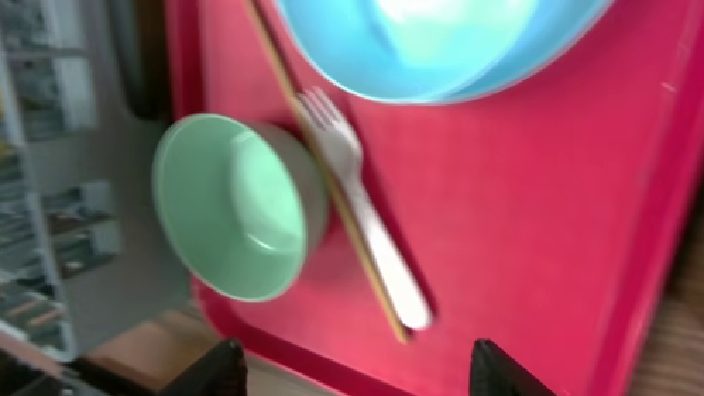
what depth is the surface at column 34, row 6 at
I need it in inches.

about 10.6 inches

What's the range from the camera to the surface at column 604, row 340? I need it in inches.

about 9.3 inches

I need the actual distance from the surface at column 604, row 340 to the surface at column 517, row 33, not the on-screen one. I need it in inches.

about 6.4 inches

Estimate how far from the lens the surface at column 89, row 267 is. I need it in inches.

about 12.8 inches

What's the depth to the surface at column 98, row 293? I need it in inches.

about 13.1 inches

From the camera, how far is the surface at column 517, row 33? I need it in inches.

about 8.1 inches

